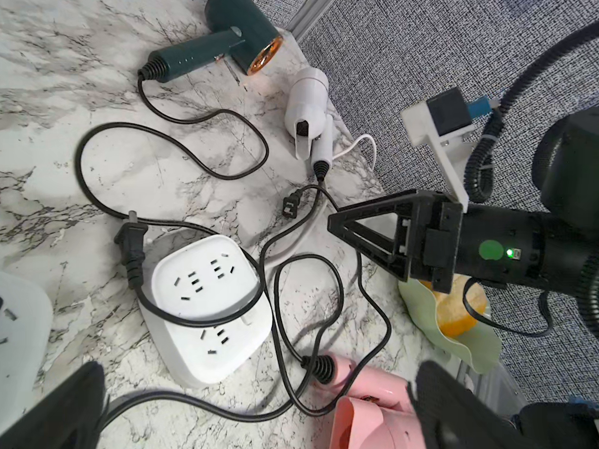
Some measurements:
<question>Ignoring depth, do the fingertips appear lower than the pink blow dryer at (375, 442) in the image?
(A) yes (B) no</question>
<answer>(B)</answer>
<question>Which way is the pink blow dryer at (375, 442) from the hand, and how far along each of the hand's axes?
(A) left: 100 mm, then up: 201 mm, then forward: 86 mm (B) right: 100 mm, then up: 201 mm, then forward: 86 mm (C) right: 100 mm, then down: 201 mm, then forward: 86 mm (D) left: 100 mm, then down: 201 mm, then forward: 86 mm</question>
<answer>(C)</answer>
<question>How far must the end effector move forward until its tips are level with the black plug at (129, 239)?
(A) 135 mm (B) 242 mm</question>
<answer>(A)</answer>
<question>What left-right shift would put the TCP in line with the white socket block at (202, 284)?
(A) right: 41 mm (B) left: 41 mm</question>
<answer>(B)</answer>
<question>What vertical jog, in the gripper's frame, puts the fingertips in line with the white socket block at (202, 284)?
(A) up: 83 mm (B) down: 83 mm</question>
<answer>(B)</answer>
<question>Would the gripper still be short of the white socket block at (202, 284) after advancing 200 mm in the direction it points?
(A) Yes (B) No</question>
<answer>(B)</answer>
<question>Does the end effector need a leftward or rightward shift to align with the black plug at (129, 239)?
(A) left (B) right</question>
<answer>(A)</answer>
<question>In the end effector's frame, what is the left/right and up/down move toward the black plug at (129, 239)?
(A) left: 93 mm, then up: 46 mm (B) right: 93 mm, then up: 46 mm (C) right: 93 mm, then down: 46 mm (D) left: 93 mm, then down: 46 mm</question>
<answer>(D)</answer>
